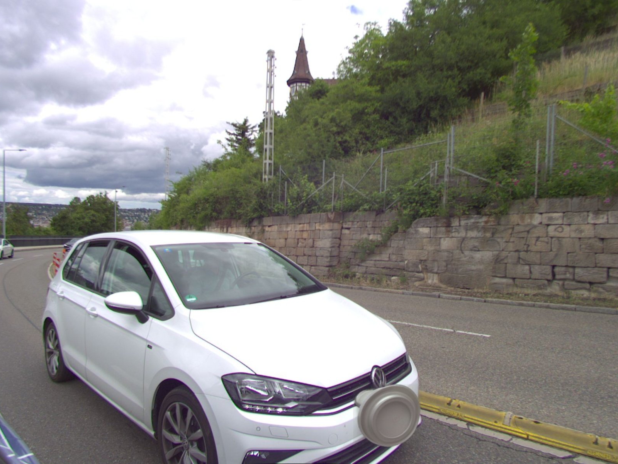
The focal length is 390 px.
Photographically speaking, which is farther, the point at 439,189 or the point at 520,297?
the point at 439,189

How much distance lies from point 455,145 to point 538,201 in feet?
16.1

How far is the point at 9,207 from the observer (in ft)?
159

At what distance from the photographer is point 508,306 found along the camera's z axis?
8.71 m

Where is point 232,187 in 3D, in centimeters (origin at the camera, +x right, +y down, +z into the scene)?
(-343, -194, 1724)

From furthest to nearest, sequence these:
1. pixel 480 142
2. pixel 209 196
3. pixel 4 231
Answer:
pixel 4 231, pixel 209 196, pixel 480 142

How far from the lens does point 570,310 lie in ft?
25.9

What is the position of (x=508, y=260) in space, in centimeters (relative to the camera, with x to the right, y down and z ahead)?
(470, 65, 919)

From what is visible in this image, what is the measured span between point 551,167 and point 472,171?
1.87 meters

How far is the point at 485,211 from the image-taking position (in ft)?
34.1

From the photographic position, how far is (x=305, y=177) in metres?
14.6

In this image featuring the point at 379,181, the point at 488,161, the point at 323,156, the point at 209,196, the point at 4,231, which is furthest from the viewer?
the point at 4,231

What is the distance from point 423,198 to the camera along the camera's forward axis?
439 inches

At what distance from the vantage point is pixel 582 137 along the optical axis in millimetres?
10591

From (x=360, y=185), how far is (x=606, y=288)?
8851mm

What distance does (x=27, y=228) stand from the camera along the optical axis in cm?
4999

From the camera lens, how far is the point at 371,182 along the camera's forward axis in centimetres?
1492

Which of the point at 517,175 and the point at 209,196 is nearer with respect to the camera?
the point at 517,175

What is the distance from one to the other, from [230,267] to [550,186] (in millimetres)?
8130

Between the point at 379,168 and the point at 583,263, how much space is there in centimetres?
816

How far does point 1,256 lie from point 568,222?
31.9 metres

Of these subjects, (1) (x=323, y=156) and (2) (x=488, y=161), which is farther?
(1) (x=323, y=156)

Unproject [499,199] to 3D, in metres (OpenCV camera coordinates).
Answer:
(4.69, -0.78, 9.64)
